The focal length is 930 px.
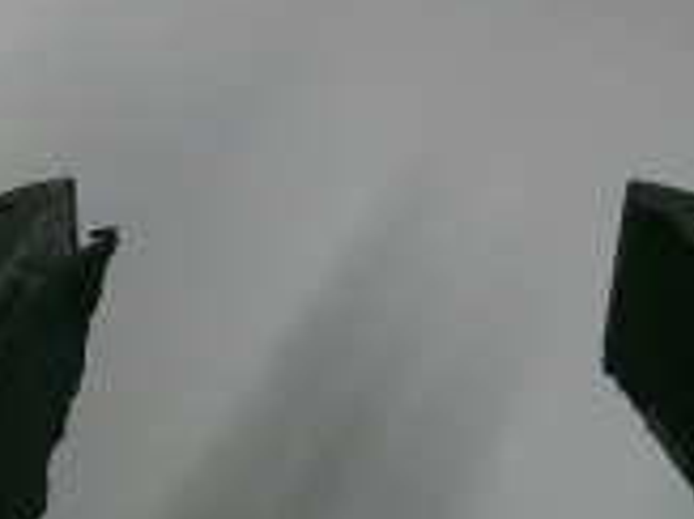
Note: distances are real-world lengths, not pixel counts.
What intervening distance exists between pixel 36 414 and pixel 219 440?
93mm

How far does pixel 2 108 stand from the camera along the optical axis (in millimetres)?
196

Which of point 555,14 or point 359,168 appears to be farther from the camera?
point 555,14

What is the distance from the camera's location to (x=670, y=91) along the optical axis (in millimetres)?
224

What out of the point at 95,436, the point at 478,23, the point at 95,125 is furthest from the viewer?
the point at 478,23

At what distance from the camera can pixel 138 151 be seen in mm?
196

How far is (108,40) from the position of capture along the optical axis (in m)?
0.207

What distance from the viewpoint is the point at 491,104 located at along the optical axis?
215mm

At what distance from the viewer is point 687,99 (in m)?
0.224

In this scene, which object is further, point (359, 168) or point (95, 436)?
point (359, 168)

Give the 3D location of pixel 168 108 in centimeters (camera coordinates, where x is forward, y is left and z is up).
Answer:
(20.2, 4.0, 3.4)

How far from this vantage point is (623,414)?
0.188 m

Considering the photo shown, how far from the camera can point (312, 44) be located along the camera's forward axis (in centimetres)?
21.5

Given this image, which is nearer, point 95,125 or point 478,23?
point 95,125

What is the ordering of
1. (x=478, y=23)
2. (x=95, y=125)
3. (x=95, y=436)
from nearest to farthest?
1. (x=95, y=436)
2. (x=95, y=125)
3. (x=478, y=23)

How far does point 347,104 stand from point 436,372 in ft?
0.211

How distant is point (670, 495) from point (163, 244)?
109mm

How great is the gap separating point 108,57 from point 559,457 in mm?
128

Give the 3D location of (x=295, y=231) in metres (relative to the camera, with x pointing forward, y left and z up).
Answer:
(0.194, 0.011, 0.006)

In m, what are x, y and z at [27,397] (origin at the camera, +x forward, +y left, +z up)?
(0.080, 0.028, -0.012)

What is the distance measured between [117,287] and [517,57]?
109mm

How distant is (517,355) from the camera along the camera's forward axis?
0.190 m
